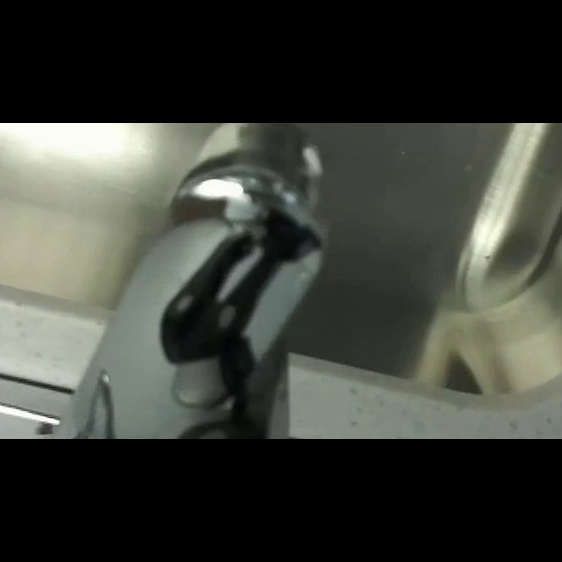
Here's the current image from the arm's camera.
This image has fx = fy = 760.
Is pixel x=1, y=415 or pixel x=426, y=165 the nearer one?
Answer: pixel x=1, y=415
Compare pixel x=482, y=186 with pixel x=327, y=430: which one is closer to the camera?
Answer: pixel x=327, y=430
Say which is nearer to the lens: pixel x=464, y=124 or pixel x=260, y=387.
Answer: pixel x=260, y=387
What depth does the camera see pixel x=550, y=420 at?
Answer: approx. 0.311 m
